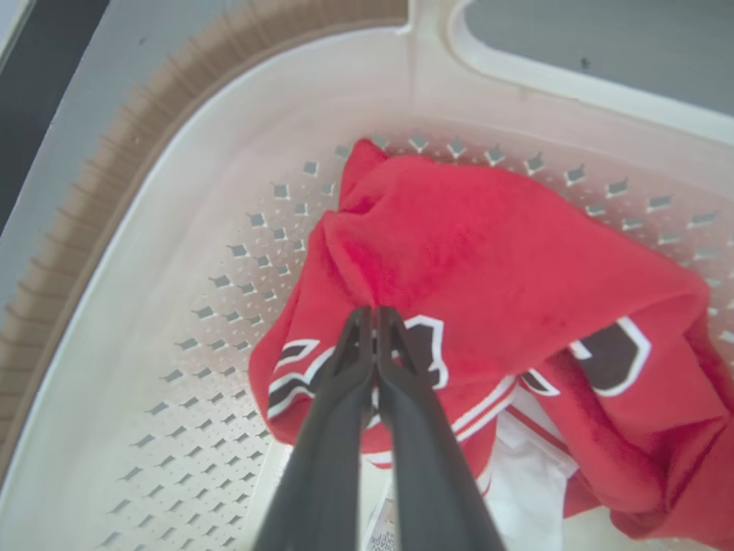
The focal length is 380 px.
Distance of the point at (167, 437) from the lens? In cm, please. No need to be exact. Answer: Maybe 15 cm.
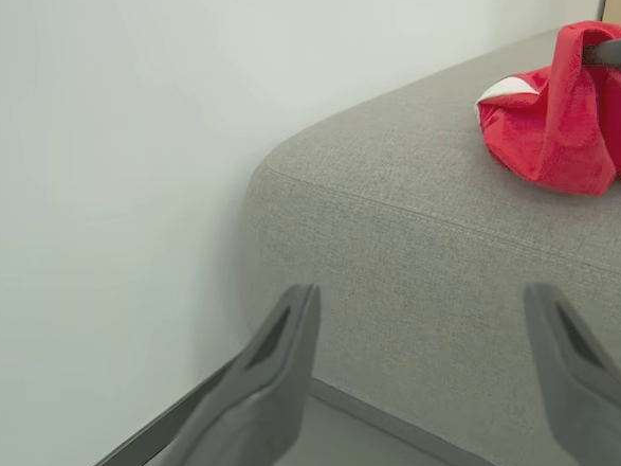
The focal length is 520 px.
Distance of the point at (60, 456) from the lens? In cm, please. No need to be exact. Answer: Maybe 55 cm.
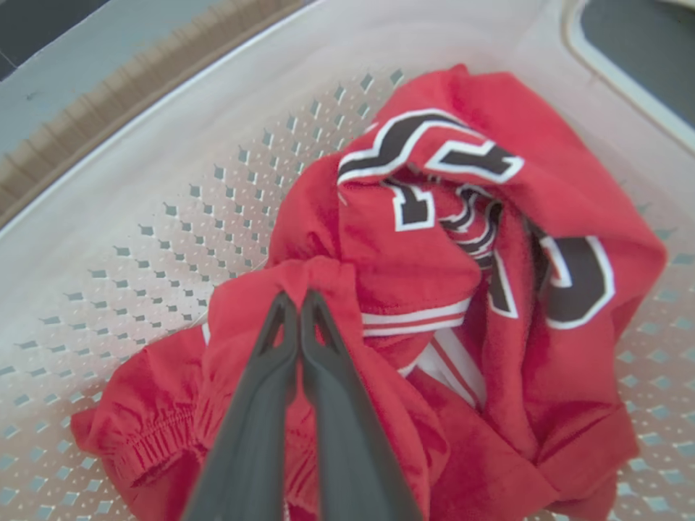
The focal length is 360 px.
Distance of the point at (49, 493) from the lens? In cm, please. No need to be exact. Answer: Maybe 16 cm.
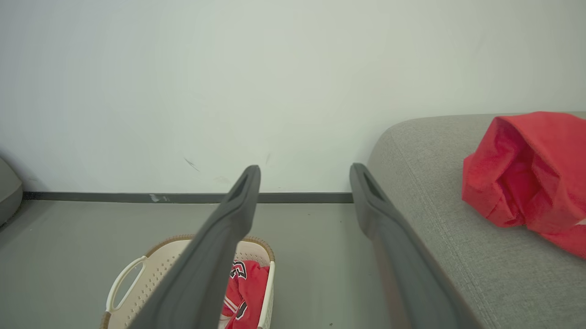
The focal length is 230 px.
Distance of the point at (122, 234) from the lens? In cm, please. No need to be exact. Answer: Maybe 73 cm.
